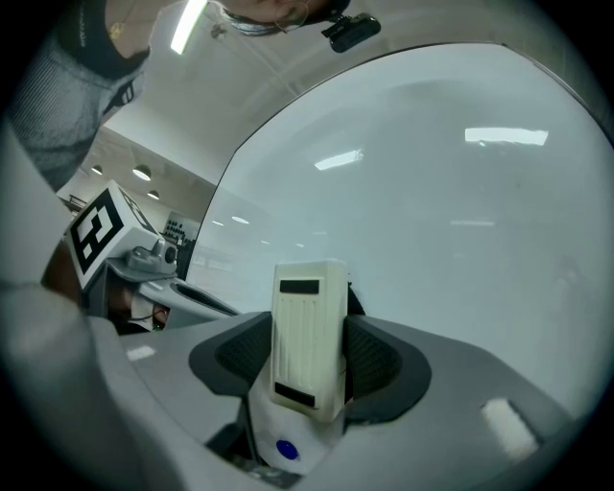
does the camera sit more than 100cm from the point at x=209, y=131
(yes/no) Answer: Yes.
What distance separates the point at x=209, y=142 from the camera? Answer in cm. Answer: Looks like 206.4cm.
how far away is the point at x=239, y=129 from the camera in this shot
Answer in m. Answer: That's 2.269m.
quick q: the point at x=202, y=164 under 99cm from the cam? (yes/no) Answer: No.
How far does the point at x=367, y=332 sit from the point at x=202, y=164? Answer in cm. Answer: 320.3cm or so.
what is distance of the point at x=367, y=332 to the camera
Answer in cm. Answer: Looks like 6.7cm.
